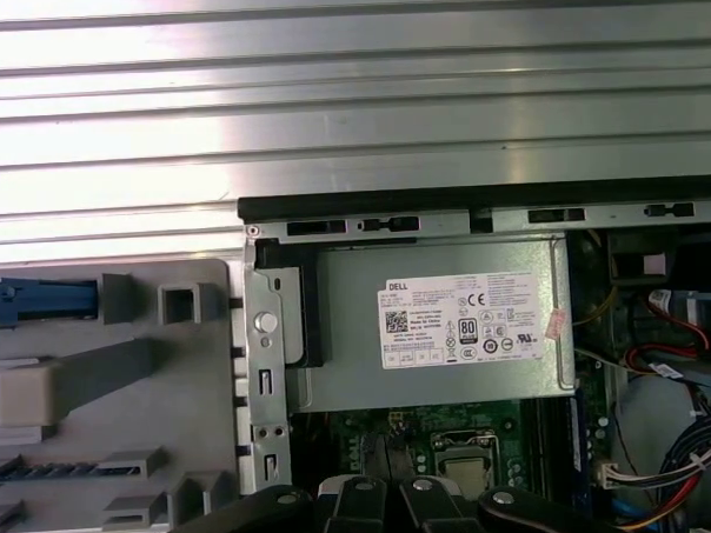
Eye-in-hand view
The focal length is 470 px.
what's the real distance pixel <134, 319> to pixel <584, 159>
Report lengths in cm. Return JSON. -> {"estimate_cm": 39.2}
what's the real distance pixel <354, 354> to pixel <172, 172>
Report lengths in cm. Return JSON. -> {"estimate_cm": 25.1}
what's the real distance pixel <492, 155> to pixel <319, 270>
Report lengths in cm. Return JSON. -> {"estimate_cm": 23.2}
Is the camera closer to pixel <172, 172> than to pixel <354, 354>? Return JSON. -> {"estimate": false}
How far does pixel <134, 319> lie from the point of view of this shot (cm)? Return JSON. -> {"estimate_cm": 37.0}
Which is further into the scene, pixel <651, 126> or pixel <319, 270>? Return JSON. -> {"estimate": "pixel <651, 126>"}
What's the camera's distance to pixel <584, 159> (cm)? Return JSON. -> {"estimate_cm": 38.8}
